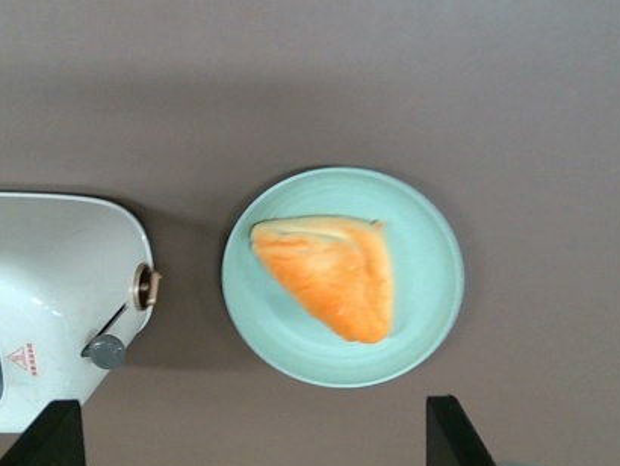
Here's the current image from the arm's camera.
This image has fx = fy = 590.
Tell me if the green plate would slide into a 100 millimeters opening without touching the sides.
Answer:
no
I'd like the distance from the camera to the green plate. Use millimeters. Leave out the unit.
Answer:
519
